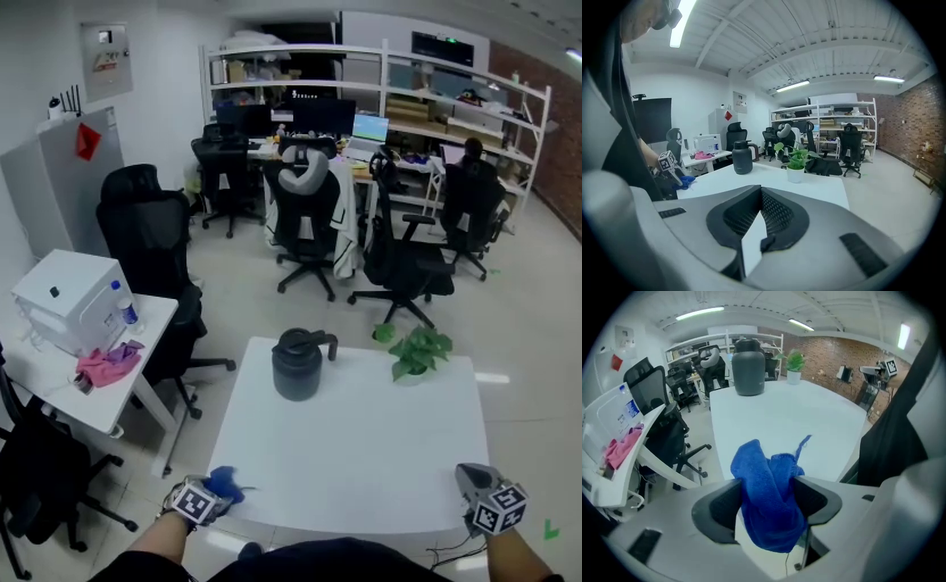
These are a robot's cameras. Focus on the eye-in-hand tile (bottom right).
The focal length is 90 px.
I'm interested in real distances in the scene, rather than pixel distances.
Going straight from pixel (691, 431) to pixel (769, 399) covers 1605 millimetres.
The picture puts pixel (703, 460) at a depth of 888 millimetres.
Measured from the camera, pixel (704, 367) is 816 millimetres away.
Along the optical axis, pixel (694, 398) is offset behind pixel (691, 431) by 912 millimetres.
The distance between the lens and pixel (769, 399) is 318 millimetres.
